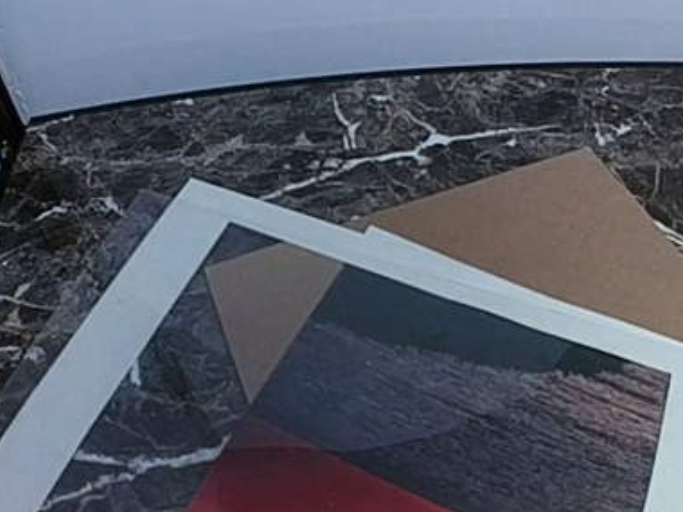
Q: How far is pixel 608,137 from me, looking through this camera in m? Number only.
A: 0.47
Q: How far off is pixel 529,254 from whoever took this picture in m? Number only.
A: 0.40
Q: Please give distance of pixel 608,137 from pixel 381,288. Report lengths in m. Number only.
A: 0.24
